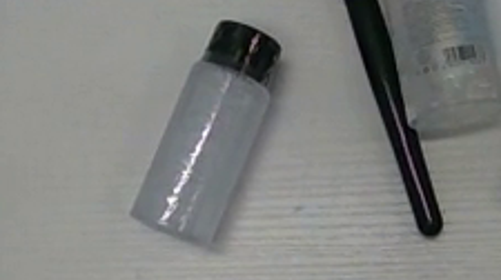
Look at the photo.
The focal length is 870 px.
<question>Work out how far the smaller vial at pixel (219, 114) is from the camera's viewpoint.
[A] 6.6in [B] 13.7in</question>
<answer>[B]</answer>
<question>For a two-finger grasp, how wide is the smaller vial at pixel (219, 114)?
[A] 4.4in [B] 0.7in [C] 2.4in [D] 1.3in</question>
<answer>[D]</answer>
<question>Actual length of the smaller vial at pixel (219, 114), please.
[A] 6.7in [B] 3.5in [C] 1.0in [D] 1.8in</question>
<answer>[B]</answer>
